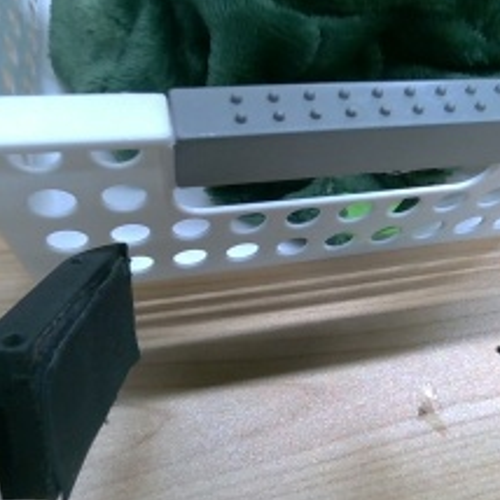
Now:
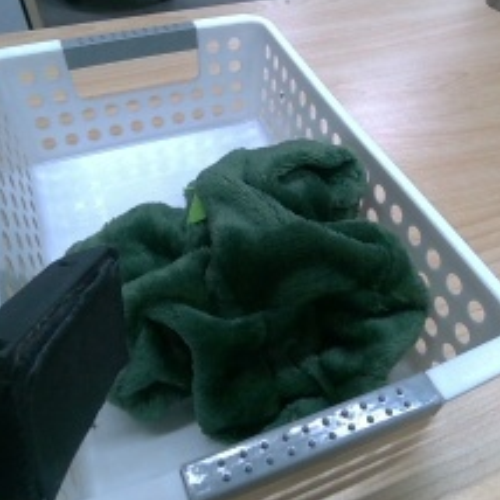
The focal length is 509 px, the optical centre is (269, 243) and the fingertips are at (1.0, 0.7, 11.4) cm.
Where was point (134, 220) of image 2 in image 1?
out of view
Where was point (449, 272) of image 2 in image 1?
out of view
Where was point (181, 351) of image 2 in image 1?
[195, 54]
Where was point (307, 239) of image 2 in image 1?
out of view
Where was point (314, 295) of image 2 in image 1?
out of view
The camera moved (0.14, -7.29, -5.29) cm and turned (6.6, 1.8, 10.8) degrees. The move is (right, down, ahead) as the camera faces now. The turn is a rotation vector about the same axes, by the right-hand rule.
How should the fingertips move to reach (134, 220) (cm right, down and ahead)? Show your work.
Match in image 1: out of view, so can't triangulate
Depth ≈ 22.8 cm
Right of the camera = (x - centre x) · depth / focal length = (134 - 269) · 22.8 / 509 = -6.0 cm
Down from the camera = (y - centre y) · depth / focal length = (220 - 243) · 22.8 / 509 = -1.0 cm
Offset = (right, down, depth) - fingertips = (-6.0, -1.0, 22.8) - (1.0, 0.7, 11.4) = (-7.0, -1.7, 11.4) cm
Between the fingers? no
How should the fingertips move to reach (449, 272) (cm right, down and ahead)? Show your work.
Match in image 1: out of view, so can't triangulate
Depth ≈ 20.3 cm
Right of the camera = (x - centre x) · depth / focal length = (449 - 269) · 20.3 / 509 = 7.2 cm
Down from the camera = (y - centre y) · depth / focal length = (272 - 243) · 20.3 / 509 = 1.2 cm
Offset = (right, down, depth) - fingertips = (7.2, 1.2, 20.3) - (1.0, 0.7, 11.4) = (6.2, 0.5, 8.9) cm
Between the fingers? no
